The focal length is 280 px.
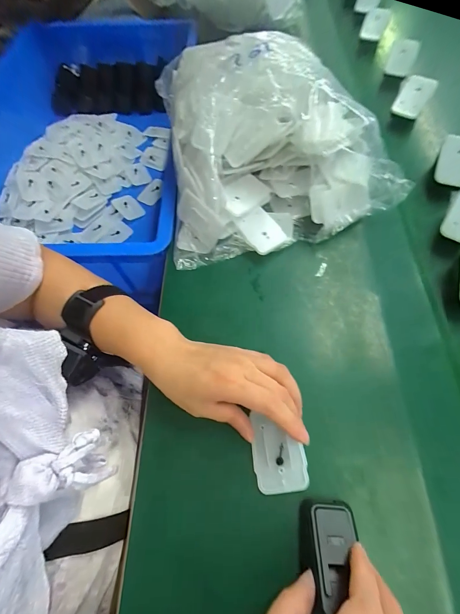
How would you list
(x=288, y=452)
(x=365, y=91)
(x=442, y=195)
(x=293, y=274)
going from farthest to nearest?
(x=365, y=91), (x=442, y=195), (x=293, y=274), (x=288, y=452)

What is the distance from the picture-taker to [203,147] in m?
0.312

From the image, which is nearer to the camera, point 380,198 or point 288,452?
point 288,452

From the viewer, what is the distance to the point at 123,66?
0.564 metres

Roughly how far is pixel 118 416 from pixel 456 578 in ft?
1.018

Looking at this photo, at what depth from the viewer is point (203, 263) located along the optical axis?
1.124 feet

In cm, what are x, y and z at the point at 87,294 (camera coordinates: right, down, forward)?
(-14.1, -1.2, 27.5)

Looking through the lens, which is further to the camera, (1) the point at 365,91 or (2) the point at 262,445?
(1) the point at 365,91

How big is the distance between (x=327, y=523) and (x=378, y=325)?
0.601 feet

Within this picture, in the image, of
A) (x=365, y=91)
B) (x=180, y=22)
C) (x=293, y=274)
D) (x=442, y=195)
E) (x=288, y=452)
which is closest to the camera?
(x=288, y=452)

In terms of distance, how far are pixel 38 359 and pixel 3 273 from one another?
9.8 centimetres

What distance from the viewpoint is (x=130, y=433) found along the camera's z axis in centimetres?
30.0

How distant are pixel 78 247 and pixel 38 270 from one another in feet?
0.281

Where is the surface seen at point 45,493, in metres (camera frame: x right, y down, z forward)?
(-0.112, 0.113, 0.169)

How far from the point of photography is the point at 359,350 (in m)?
0.279

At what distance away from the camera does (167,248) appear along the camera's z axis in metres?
0.342

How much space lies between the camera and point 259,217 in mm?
341

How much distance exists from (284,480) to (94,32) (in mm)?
812

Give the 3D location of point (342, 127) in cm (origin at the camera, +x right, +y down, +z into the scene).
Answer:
(12.0, -19.1, 29.5)

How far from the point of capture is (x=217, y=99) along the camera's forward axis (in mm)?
311

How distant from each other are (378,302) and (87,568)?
36.7cm

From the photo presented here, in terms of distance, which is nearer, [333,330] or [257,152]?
[333,330]

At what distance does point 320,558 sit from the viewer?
19.7 cm
